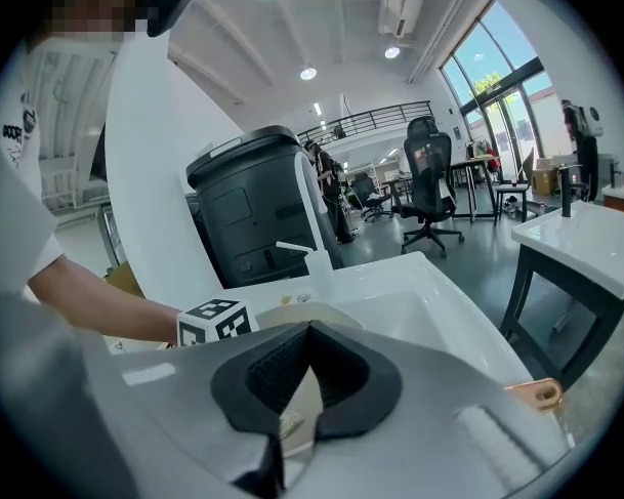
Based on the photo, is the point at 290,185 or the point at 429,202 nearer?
the point at 290,185

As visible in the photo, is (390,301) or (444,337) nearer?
(444,337)

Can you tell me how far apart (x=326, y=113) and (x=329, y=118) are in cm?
21.5

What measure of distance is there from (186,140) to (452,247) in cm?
308.0

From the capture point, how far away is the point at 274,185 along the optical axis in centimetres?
54.0

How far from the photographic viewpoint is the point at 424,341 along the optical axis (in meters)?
0.191

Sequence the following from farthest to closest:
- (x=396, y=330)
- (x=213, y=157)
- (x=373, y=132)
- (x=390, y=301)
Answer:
(x=373, y=132) → (x=213, y=157) → (x=390, y=301) → (x=396, y=330)

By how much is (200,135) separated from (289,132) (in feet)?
6.578

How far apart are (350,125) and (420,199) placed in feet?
16.829

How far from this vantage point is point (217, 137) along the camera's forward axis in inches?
70.83

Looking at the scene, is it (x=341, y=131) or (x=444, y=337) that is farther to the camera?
(x=341, y=131)

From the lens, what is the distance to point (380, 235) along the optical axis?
227.9 cm

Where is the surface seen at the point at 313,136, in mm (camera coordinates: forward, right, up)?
(4845, 41, 4096)

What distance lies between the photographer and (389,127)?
4.088m

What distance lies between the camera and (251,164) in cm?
51.1

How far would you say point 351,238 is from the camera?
8.332ft

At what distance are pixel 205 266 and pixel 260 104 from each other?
6.014 meters

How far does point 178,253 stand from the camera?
43.4 cm

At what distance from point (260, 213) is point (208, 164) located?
27.5 centimetres

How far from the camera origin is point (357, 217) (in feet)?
12.759

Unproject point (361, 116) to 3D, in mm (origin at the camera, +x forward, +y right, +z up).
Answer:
(4242, 1737, 4662)

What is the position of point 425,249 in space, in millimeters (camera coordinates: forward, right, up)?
(1364, 1153, -6)

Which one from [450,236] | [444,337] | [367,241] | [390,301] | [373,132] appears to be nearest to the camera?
[444,337]
